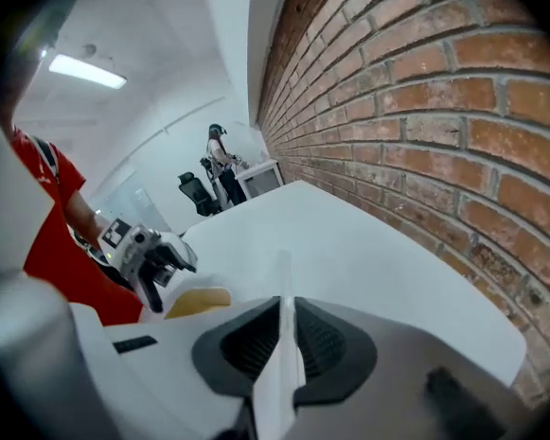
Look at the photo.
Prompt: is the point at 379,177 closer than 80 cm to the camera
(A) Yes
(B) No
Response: (A)

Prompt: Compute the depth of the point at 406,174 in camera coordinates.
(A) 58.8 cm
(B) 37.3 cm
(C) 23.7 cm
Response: (C)

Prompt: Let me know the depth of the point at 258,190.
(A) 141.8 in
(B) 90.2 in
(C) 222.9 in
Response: (B)

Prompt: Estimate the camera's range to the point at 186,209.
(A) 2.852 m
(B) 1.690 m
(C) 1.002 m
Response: (A)

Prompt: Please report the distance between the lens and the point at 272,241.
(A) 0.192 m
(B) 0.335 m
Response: (B)

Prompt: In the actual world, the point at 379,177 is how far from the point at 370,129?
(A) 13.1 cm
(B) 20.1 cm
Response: (A)

